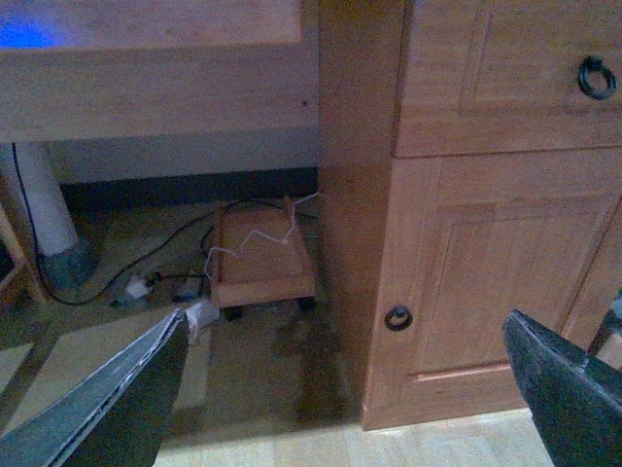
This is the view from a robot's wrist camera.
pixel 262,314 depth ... 109.1 centimetres
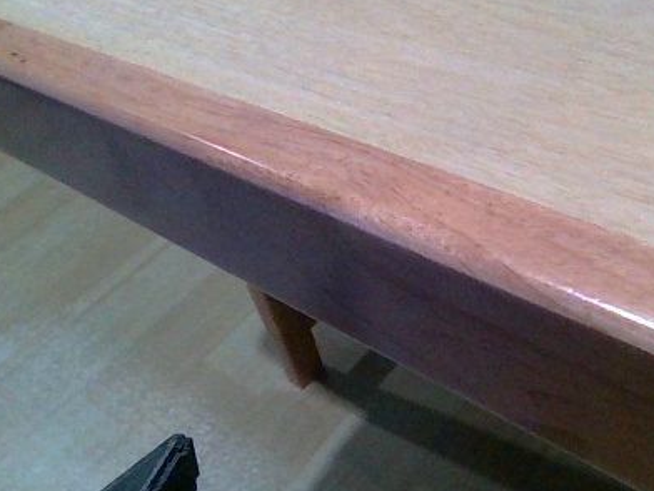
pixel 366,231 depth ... 12.9 centimetres
